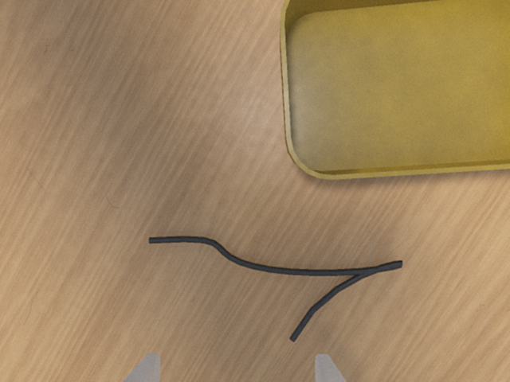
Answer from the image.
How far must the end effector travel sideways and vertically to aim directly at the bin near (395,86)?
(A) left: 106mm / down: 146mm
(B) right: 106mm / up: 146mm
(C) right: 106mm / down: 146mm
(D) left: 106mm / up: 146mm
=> B
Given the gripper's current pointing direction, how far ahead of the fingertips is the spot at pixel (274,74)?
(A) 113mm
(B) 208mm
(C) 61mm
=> A
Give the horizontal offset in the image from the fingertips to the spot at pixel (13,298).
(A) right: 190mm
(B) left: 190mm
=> B
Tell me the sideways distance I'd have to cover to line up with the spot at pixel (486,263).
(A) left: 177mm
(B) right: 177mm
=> B
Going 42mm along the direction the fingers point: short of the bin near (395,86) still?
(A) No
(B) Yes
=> B
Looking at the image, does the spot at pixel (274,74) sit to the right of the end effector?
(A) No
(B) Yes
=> B
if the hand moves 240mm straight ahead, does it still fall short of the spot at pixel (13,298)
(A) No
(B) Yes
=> A
